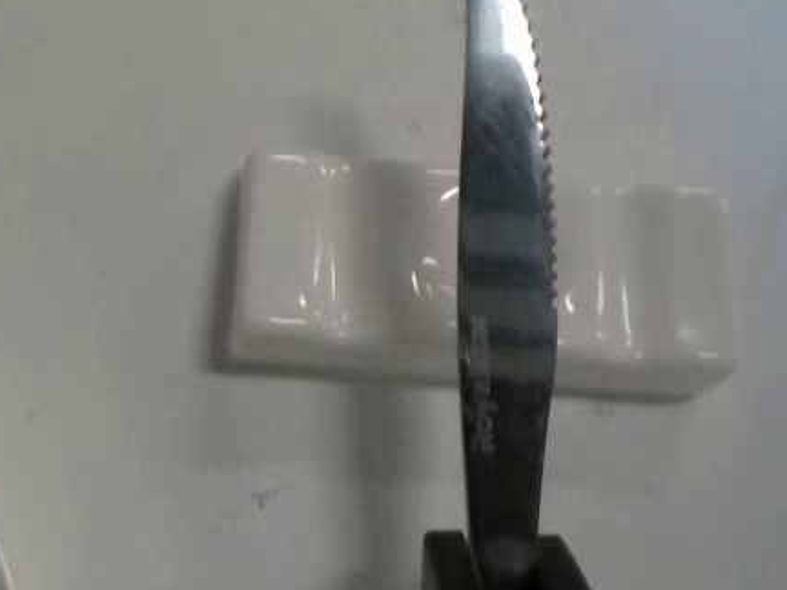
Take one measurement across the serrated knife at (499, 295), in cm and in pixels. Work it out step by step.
Real span ≈ 1.5 cm
Endpoints: (458, 295), (556, 295)
Apparent span = 556 − 458 = 98 px
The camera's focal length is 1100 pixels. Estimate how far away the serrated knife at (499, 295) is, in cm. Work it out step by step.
Distance from the camera = focal length × real span ÷ apparent span = 1100 × 1.5 ÷ 98 = 16.8 cm
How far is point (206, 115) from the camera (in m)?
0.24
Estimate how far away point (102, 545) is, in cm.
22.3
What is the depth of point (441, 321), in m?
0.22
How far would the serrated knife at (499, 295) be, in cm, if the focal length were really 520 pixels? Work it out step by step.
Distance from the camera = focal length × real span ÷ apparent span = 520 × 1.5 ÷ 98 = 8.0 cm
